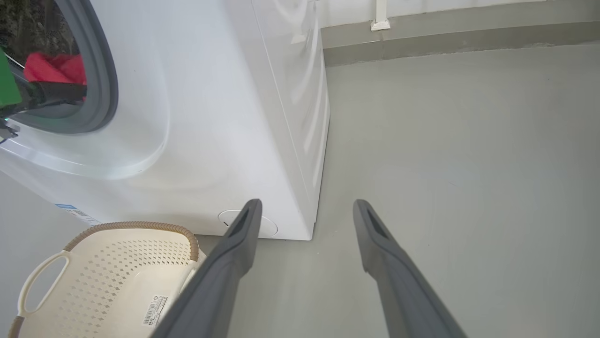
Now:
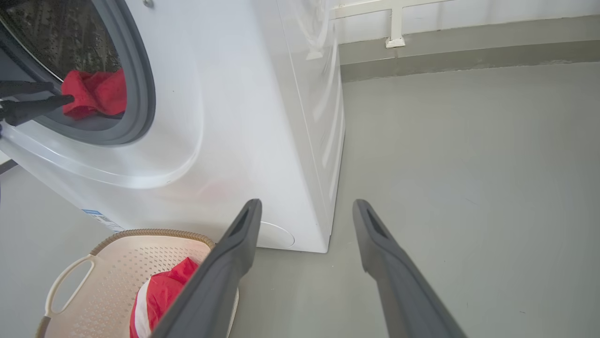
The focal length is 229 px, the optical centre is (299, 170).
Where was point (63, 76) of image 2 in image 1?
[24, 61]
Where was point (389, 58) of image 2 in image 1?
[374, 41]
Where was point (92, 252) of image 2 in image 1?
[65, 248]
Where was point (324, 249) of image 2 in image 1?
[308, 237]
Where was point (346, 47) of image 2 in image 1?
[330, 30]
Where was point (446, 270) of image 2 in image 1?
[429, 253]
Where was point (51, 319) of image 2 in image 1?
[24, 319]
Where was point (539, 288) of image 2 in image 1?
[519, 268]
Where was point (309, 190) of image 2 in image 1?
[288, 177]
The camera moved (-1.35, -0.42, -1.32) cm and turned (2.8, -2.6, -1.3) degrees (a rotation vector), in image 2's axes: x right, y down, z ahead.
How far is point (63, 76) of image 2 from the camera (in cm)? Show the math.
Match in image 1: (24, 61)
Lens distortion: too large to triangulate
Estimated depth ≈ 36.0 cm
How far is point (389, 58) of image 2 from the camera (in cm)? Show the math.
Match in image 1: (374, 41)
Lens distortion: small
With the camera's turn undone = (374, 41) rotated by (-2.8, 2.6, 1.3) degrees = (386, 55)
Disparity in x = 386 - 389 = -3 px, too small to triangulate
Estimated depth ≈ 81.1 cm
